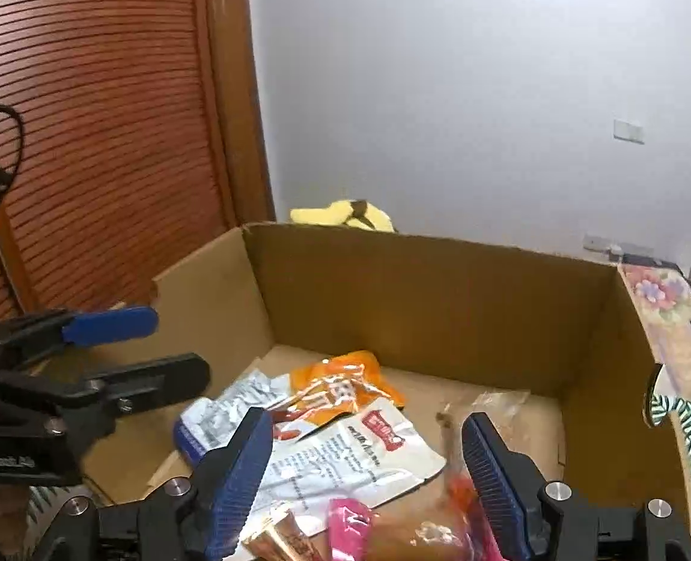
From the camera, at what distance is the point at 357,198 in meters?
2.055

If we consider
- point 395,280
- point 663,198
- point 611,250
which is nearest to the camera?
point 395,280

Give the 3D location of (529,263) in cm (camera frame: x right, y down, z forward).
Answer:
(12.2, -1.4, 22.7)

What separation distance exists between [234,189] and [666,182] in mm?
1938

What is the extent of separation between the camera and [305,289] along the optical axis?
1.050ft

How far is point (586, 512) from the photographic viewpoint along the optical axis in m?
0.056

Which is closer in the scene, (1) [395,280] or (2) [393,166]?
(1) [395,280]

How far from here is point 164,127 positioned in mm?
854

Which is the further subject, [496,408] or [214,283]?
[214,283]

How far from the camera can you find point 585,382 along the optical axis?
0.210 metres

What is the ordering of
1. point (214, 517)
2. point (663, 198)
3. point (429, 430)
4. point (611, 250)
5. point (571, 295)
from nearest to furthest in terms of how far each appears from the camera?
point (214, 517) → point (571, 295) → point (429, 430) → point (663, 198) → point (611, 250)

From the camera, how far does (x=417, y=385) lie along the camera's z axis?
293mm

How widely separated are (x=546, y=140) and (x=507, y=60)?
42.8 cm

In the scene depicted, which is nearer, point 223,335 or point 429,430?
point 429,430

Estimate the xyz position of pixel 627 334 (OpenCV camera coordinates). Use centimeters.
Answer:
(15.4, 2.5, 15.8)

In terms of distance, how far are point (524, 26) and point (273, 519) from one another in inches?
75.70

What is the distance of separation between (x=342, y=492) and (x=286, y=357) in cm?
16.5

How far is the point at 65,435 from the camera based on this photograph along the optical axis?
0.251ft

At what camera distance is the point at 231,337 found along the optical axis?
1.019 ft

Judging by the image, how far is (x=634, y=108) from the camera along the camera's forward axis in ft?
3.949

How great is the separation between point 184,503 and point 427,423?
0.223 m

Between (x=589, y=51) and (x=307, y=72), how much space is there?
144.3cm

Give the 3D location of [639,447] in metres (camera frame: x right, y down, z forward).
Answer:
(0.125, 0.068, 0.109)
